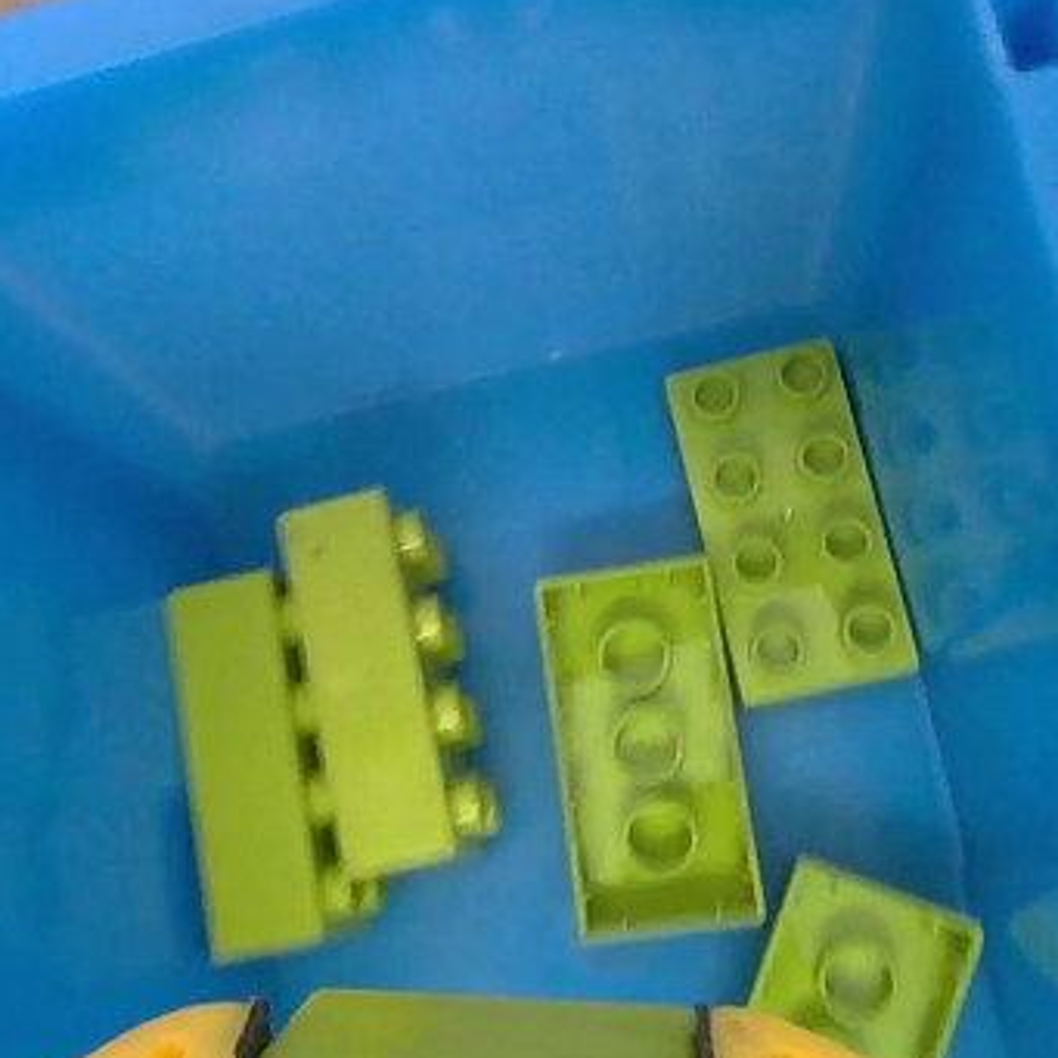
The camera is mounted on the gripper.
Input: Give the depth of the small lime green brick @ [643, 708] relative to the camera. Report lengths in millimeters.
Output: Looks like 217 mm.
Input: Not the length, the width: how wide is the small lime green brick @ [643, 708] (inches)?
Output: Close to 1.3 in.
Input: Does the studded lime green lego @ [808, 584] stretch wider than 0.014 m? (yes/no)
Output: Yes.
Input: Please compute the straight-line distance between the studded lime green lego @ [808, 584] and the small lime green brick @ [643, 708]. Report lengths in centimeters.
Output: Best guess: 3.7 cm.
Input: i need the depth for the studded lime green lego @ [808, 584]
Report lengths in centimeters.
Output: Somewhere near 21.8 cm.
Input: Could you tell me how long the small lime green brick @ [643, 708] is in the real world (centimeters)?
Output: close to 6.4 cm
